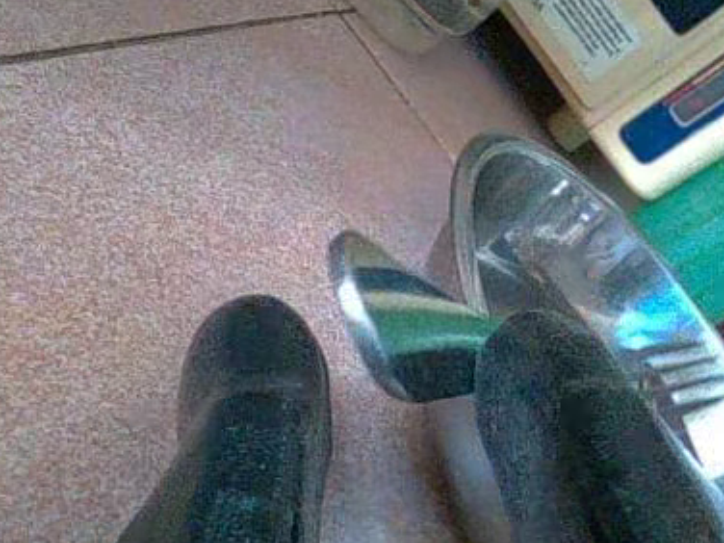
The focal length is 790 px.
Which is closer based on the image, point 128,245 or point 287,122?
point 128,245

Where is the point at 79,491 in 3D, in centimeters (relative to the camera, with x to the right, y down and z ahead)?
(-3.7, 2.9, 10.0)

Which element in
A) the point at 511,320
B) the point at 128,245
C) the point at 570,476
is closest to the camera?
the point at 570,476

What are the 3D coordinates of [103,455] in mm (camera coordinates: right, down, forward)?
(-35, 25, 105)

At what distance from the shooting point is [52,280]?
115 mm

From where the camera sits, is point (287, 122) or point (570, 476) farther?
point (287, 122)

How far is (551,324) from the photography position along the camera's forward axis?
0.094m

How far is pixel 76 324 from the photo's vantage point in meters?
0.114

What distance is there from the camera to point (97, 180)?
132 mm

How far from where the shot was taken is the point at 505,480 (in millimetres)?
85

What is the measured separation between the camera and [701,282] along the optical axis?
318mm

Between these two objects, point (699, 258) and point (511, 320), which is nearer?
point (511, 320)

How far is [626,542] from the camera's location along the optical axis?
60mm

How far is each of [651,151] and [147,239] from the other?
9.32 inches

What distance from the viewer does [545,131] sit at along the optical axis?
1.083 ft

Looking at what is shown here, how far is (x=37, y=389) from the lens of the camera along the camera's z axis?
10.4 cm

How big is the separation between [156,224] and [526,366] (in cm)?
7.7

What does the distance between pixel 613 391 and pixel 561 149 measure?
269 mm

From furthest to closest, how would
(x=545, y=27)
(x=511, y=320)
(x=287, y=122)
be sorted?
(x=545, y=27)
(x=287, y=122)
(x=511, y=320)

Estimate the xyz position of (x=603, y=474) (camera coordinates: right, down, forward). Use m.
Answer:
(0.021, 0.017, 0.066)

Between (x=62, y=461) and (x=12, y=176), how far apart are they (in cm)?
4.6

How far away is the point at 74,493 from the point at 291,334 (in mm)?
36
